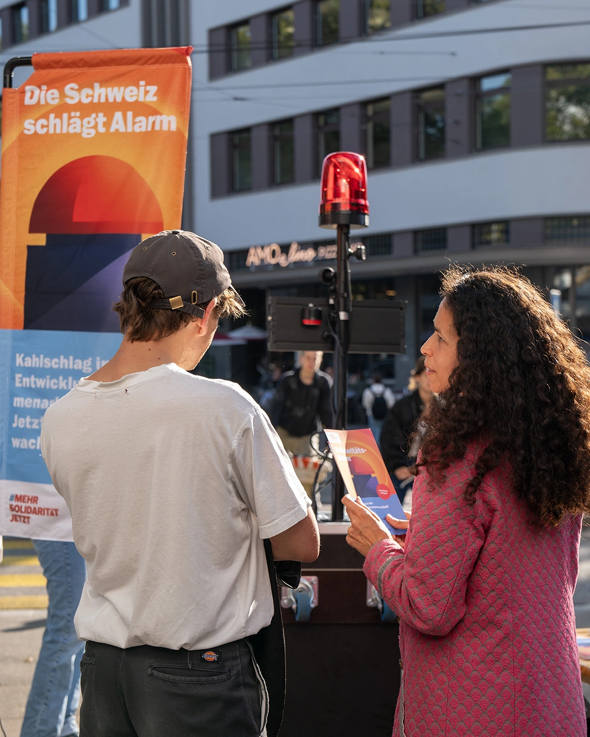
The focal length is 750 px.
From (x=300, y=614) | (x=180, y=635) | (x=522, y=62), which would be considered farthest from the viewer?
(x=522, y=62)

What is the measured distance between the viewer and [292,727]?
8.67 ft

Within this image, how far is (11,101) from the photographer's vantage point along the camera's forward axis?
9.87 feet

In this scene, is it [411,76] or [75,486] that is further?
[411,76]

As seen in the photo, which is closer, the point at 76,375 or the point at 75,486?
the point at 75,486

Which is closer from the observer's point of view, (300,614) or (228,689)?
(228,689)

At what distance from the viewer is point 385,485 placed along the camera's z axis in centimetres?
225

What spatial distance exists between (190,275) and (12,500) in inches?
67.5

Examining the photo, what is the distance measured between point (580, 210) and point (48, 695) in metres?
16.7

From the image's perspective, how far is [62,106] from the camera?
3018 millimetres

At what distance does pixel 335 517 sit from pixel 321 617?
2.45 ft

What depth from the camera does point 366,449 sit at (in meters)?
2.30

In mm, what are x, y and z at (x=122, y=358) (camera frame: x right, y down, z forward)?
(-395, -23, 1722)

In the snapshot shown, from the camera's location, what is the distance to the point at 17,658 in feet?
14.8

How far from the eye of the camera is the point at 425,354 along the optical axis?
194 cm

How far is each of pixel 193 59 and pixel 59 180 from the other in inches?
833

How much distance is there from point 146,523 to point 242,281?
21.1 m

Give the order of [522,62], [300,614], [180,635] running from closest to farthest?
[180,635] → [300,614] → [522,62]

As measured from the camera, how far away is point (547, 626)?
1.70m

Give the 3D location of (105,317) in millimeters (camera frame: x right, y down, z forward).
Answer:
(-746, -201, 2955)

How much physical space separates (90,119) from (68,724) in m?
2.54

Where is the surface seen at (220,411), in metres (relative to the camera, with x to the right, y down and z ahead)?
(-0.16, 0.09, 1.58)

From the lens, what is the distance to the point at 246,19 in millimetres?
21719
